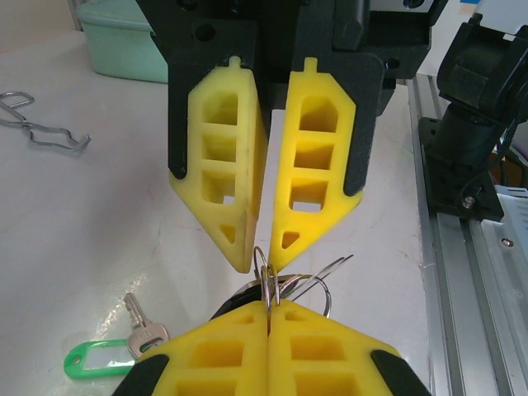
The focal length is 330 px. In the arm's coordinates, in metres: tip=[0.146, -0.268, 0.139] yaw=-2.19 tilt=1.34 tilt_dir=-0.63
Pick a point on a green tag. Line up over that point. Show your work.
Green tag: pixel (92, 359)
Going straight down, the gripper lands at: (269, 318)
Gap right in the image ~ -0.103 m
Gap up in the image ~ 0.041 m (as if seen from straight overhead; perspective puts the point's pixel below the landing spot)
Image right, in the arm's axes = (cos(yaw), sin(yaw)) = (cos(-2.19), sin(-2.19)) = (-0.580, -0.814)
Image up, in the arm's axes = (-sin(yaw), cos(yaw)) = (0.814, -0.580)
Move = gap right * image right + gap up * image up = -0.103 * (-0.580, -0.814) + 0.041 * (0.814, -0.580) = (0.093, 0.060) m
Target = tip + move = (0.146, -0.268) + (0.093, 0.060) = (0.239, -0.208) m
Distance to move = sqrt(0.093**2 + 0.060**2) = 0.111 m
Already lined up (within 0.02 m)? 0.111 >= 0.02, so no
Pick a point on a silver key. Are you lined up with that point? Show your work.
Silver key: pixel (149, 334)
Going straight down, the gripper lands at: (269, 318)
Gap right in the image ~ -0.073 m
Gap up in the image ~ 0.059 m (as if seen from straight overhead; perspective puts the point's pixel below the landing spot)
Image right, in the arm's axes = (cos(yaw), sin(yaw)) = (cos(-2.19), sin(-2.19)) = (-0.580, -0.814)
Image up, in the arm's axes = (-sin(yaw), cos(yaw)) = (0.814, -0.580)
Move = gap right * image right + gap up * image up = -0.073 * (-0.580, -0.814) + 0.059 * (0.814, -0.580) = (0.090, 0.025) m
Target = tip + move = (0.146, -0.268) + (0.090, 0.025) = (0.236, -0.243) m
Distance to move = sqrt(0.090**2 + 0.025**2) = 0.093 m
Lined up (within 0.02 m)? 0.093 >= 0.02, so no
